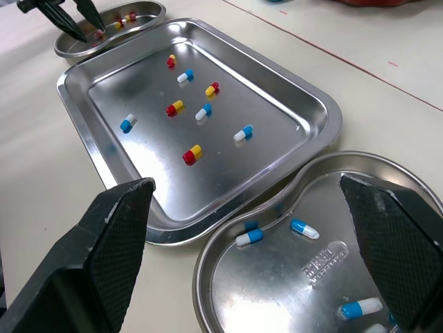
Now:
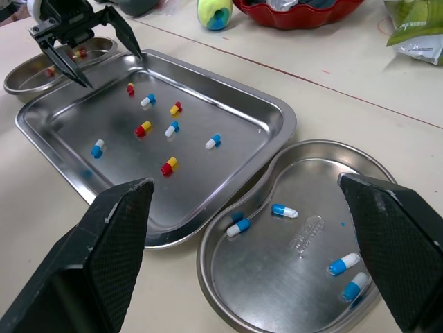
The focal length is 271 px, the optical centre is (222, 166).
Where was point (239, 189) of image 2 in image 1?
[258, 196]
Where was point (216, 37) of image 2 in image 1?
[273, 9]
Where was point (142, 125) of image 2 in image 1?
[174, 103]
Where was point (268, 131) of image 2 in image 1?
[307, 131]
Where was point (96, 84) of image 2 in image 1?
[137, 53]
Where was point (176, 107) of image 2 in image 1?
[213, 88]
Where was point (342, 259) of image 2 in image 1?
[360, 302]
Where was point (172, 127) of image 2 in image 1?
[203, 111]
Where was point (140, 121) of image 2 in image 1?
[173, 99]
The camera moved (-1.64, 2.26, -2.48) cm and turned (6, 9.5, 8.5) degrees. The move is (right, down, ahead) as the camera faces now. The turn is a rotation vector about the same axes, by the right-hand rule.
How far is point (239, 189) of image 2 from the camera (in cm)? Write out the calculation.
Same point in image 1: (258, 196)
Lens distortion: small
Corrected for the turn = (258, 196) rotated by (-6, -9.5, -8.5) degrees = (219, 222)
Disparity in y = 222 - 189 = 33 px
Pixels from centre = 222 - 166 = 56 px
Depth = (focal length · move down - pixels from centre · move ahead) / disparity = (271 · 2.26 - 56 · (-2.48)) / 33 = (612.46 - (-138.88)) / 33 = 751.34 / 33 = 22.8 cm
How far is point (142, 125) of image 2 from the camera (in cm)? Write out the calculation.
Same point in image 1: (174, 103)
Lens distortion: small
Corrected for the turn = (174, 103) rotated by (-6, -9.5, -8.5) degrees = (120, 141)
Disparity in x = 120 - 142 = -22 px
Pixels from centre = 120 - 222 = -102 px
Depth = (focal length · move right - pixels from centre · move ahead) / disparity = (271 · (-1.64) - (-102) · (-2.48)) / (-22) = (-444.44 - 252.96) / (-22) = -697.4 / (-22) = 31.7 cm
